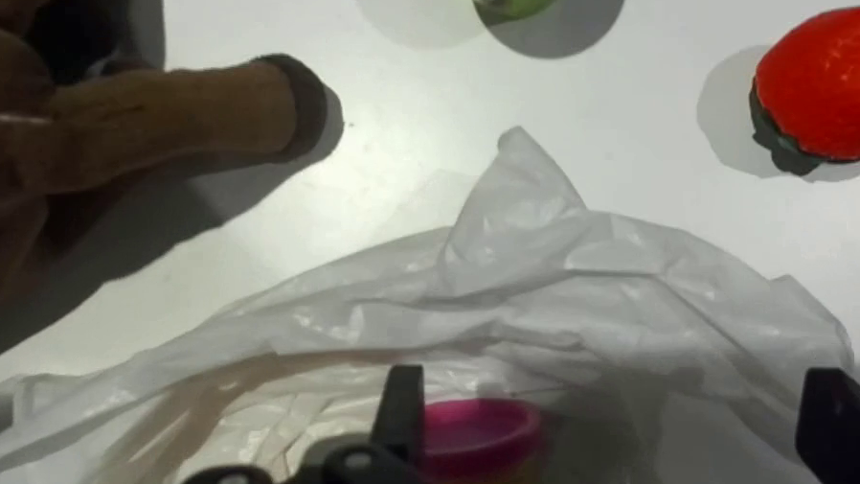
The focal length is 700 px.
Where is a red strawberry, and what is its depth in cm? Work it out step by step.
Pixel: (848, 80)
Edges: (824, 11), (859, 161)
Size in pixels = sqrt((859 - 824)^2 + (161 - 11)^2) = 154 px
Physical size ≈ 4.5 cm
Depth = focal length * physical size / size in pixels = 700 * 4.5 / 154 = 20.5 cm
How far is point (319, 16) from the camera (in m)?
0.243
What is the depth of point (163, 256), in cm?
24.6
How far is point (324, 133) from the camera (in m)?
0.244
